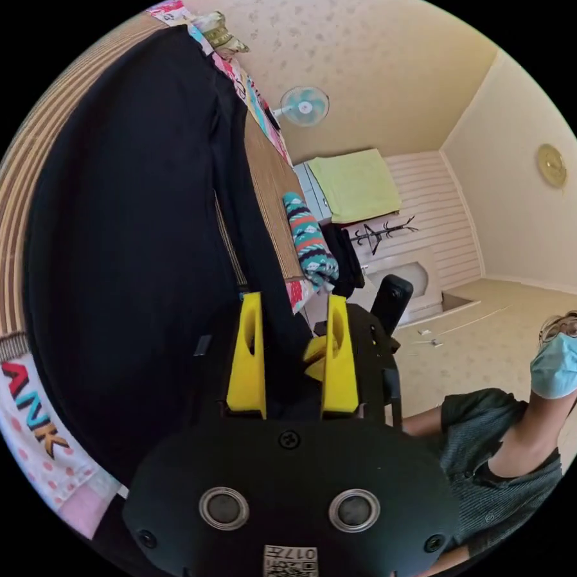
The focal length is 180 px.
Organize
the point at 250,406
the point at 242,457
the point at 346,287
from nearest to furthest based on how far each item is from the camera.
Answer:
the point at 242,457 → the point at 250,406 → the point at 346,287

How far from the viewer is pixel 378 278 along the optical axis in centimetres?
259.4

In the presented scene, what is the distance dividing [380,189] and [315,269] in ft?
7.498

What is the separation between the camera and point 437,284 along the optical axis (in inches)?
92.71

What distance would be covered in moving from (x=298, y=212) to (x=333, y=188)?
1.851m

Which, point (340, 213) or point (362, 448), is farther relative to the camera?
point (340, 213)

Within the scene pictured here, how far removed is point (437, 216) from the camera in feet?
7.254

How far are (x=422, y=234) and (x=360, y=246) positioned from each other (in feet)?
3.528

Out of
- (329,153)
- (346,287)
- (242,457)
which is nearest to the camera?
(242,457)

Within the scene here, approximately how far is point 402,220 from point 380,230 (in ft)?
1.478

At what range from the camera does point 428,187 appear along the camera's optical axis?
85.85 inches

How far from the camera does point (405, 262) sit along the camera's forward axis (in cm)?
246.0

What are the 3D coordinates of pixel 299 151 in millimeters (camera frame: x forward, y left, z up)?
(2041, -129, 1821)

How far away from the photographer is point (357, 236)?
97.99 inches

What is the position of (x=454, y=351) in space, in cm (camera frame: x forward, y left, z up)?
(93.3, -121.5, -44.3)

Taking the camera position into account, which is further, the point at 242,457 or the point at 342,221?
the point at 342,221

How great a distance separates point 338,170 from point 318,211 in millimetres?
684

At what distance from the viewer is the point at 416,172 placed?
2.205 meters

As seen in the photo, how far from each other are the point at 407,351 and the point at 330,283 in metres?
0.949

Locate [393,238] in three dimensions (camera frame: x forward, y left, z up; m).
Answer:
(2.442, -1.590, 0.778)

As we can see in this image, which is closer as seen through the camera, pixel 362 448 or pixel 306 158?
pixel 362 448

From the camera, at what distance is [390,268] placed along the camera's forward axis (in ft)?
8.299
